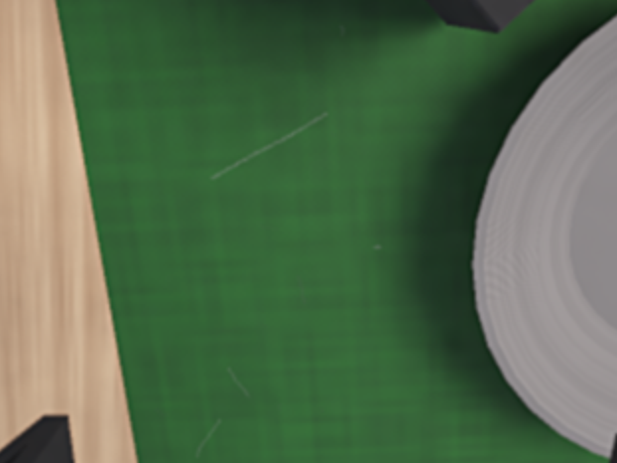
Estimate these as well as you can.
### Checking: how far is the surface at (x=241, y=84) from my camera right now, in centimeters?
20.4 cm

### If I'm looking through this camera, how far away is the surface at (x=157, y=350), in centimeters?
23.3 cm

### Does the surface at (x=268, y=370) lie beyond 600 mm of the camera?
no

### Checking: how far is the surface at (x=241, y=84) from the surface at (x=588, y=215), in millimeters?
113 mm

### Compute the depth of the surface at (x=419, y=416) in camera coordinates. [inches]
9.3 in

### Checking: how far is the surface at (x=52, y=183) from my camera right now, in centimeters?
21.7 cm

